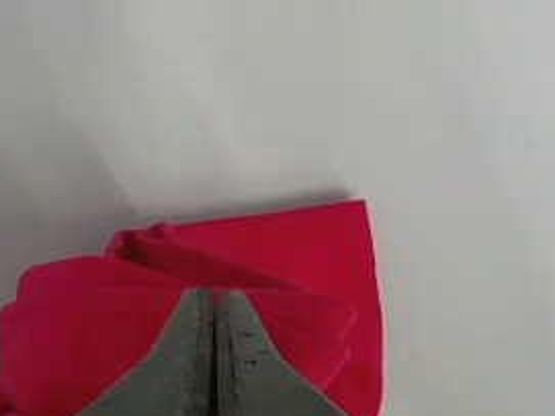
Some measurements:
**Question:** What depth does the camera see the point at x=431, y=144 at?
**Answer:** ~0.265 m.

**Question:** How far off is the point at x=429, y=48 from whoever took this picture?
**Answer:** ~0.260 m.

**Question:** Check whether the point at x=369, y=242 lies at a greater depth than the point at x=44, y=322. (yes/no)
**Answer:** Yes.

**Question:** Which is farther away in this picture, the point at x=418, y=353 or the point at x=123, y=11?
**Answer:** The point at x=418, y=353.

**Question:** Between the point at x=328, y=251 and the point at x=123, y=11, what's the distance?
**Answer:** ~0.093 m.

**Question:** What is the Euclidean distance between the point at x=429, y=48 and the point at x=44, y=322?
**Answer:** ~0.148 m.

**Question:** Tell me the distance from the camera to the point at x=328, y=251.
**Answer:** ~0.247 m.

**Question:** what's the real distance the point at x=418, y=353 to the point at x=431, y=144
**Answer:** ~0.070 m.

